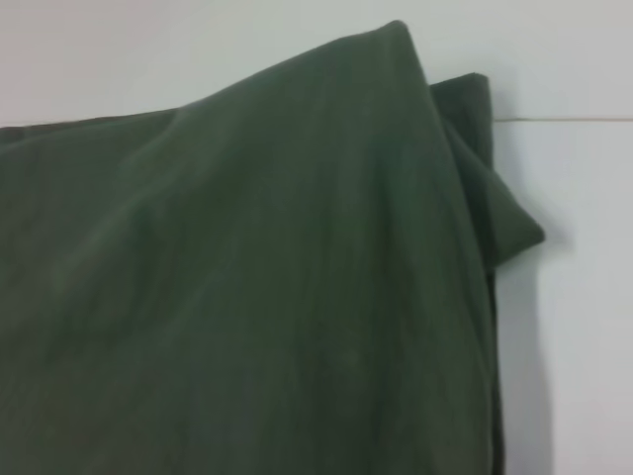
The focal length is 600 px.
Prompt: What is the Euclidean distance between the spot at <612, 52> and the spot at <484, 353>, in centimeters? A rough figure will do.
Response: 18 cm

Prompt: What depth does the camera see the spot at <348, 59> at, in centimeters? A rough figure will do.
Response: Around 30 cm.

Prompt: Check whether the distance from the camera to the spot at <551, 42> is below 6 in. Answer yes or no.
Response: No

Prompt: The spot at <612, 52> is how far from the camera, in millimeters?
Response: I'd say 306 mm.

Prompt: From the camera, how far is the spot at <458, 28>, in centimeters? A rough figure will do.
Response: 34 cm or so.

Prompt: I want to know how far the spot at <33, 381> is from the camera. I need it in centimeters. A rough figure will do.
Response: About 26 cm from the camera.

